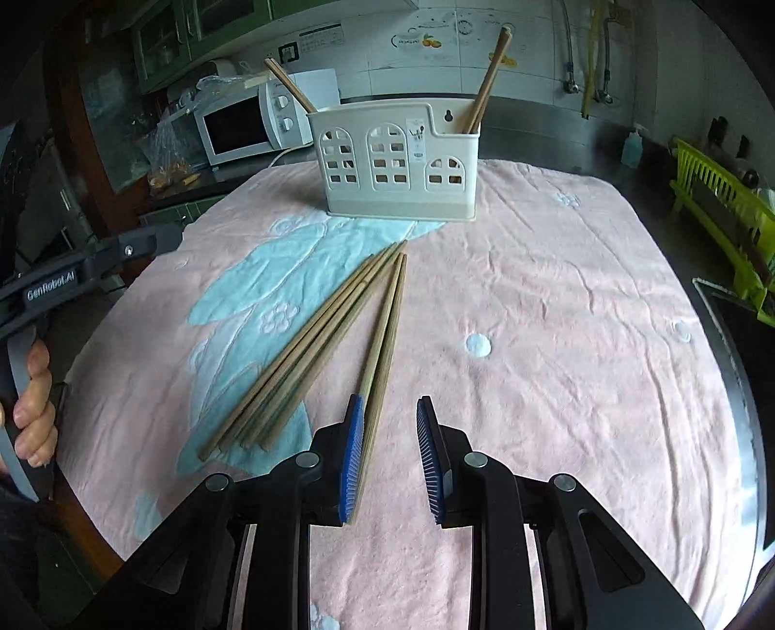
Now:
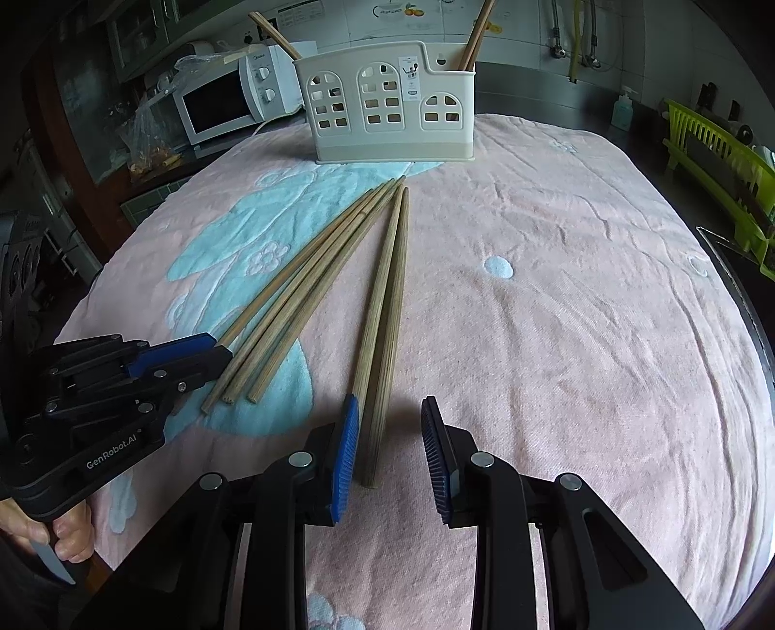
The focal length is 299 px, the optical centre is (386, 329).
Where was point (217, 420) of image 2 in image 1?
[235, 459]
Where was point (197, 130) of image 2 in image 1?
[217, 151]
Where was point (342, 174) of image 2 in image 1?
[350, 232]
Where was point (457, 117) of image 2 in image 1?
[459, 179]
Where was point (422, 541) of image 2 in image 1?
[386, 566]
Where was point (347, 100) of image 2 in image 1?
[357, 158]
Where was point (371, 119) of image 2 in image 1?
[378, 178]
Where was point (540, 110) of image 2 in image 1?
[552, 147]
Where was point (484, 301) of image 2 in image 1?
[459, 379]
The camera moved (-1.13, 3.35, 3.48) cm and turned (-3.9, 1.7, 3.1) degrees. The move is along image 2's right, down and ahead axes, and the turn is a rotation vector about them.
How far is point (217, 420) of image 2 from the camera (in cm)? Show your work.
Match in image 1: (235, 459)
Lens distortion: too large to triangulate
Estimated depth ≈ 13.9 cm
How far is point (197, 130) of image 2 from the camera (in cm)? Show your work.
Match in image 1: (217, 151)
Lens distortion: too large to triangulate
Estimated depth ≈ 69.4 cm
